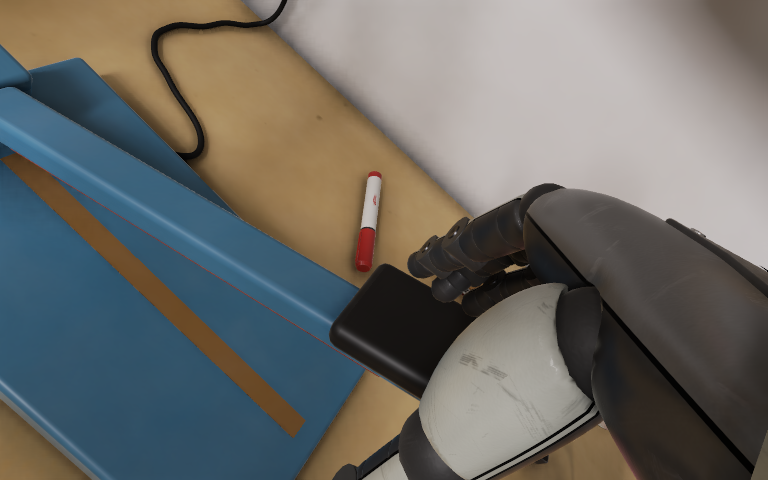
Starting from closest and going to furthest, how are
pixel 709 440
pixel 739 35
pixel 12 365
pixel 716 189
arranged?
pixel 709 440 → pixel 12 365 → pixel 739 35 → pixel 716 189

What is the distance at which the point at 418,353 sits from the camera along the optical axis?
20.6cm

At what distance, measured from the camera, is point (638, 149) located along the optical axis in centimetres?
52.5

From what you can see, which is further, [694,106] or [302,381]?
[694,106]

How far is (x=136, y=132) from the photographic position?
1.245 feet

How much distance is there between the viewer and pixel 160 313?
0.326m

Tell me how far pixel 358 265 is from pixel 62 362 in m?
0.266

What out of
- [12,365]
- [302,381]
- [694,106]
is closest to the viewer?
[12,365]

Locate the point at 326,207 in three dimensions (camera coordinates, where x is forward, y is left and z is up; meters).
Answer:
(0.506, 0.063, 0.036)

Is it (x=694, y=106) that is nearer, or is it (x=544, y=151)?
(x=694, y=106)

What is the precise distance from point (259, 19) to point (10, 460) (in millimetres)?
520

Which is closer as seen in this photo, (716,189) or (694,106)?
(694,106)

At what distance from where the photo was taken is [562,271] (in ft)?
0.275

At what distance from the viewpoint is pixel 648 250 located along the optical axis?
0.072m

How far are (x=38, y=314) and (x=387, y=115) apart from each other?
450mm

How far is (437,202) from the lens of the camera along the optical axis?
0.628 m

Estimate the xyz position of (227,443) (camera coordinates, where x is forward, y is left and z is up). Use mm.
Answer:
(314, 107, -139)

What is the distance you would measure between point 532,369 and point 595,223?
0.031 meters

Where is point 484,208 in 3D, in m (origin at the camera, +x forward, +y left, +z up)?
(0.653, -0.143, 0.045)

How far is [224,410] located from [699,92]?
1.739 feet

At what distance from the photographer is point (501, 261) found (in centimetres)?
16.5

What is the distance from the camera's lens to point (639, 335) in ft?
0.201

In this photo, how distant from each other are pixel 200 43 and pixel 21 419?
0.397m
